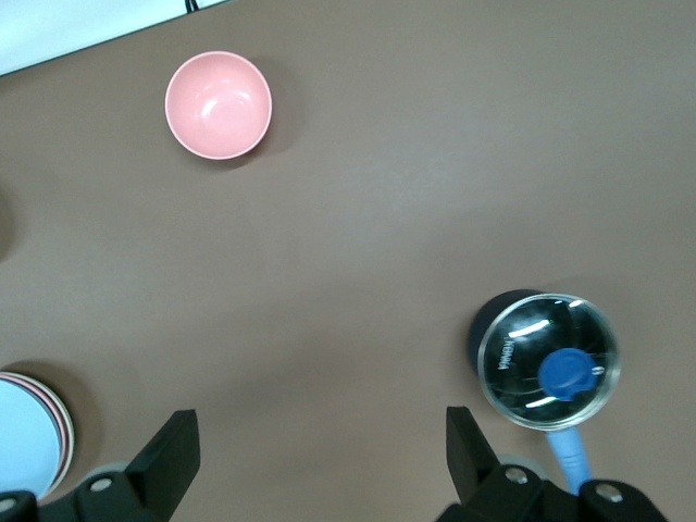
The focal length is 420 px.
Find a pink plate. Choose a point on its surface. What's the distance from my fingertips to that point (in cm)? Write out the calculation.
Where the fingertips would meet: pixel (323, 415), depth ≈ 16.4 cm
Pink plate: pixel (219, 103), depth ≈ 57.1 cm
Ahead = object depth - fingertip depth = 57.1 - 16.4 = 40.7 cm
Right of the fingertips ≈ -16.9 cm
Down from the fingertips ≈ -27.6 cm
Total distance = sqrt(ahead^2 + right^2 + down^2) = sqrt(40.7^2 + (-16.9)^2 + (-27.6)^2) = 52.0 cm
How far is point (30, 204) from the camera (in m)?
0.59
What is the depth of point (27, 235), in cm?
59.6
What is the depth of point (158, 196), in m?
0.59
